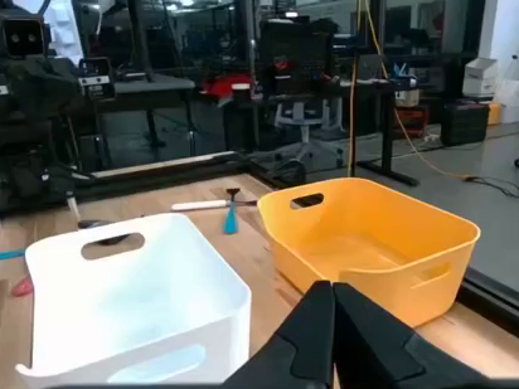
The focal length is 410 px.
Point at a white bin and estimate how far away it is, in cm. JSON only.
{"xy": [142, 310], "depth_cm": 38.9}
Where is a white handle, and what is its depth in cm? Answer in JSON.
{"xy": [218, 203], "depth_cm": 64.8}
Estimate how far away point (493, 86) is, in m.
5.130
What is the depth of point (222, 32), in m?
3.409
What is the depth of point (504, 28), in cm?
496.6
